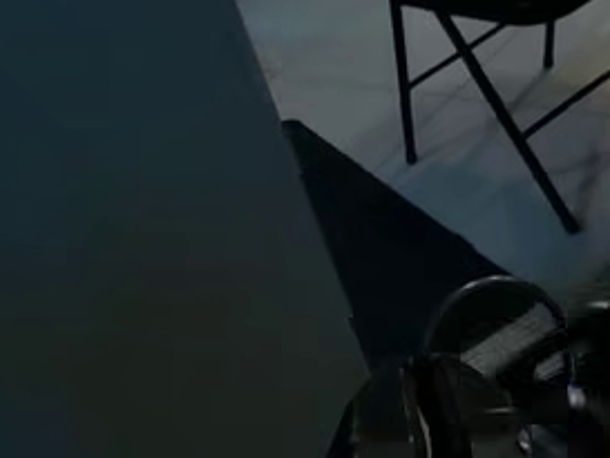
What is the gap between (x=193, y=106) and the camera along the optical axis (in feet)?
1.192

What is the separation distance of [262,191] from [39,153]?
0.361 feet

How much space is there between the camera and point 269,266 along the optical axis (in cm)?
41.3

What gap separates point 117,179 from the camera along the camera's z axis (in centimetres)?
34.5

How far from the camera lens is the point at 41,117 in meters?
0.316

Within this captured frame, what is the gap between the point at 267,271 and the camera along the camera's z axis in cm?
41.3

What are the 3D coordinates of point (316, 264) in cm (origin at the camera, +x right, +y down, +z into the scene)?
(0.5, 1.8, 43.6)

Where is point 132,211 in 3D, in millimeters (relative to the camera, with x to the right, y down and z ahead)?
(-66, -6, 353)

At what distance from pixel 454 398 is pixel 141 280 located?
0.922 ft

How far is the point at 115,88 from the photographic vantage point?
13.22 inches

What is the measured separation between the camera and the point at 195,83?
36.2 cm

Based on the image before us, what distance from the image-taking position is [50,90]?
1.040 feet

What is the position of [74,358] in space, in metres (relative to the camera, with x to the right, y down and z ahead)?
(-0.088, 0.050, 0.346)

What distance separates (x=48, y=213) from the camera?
0.326 metres
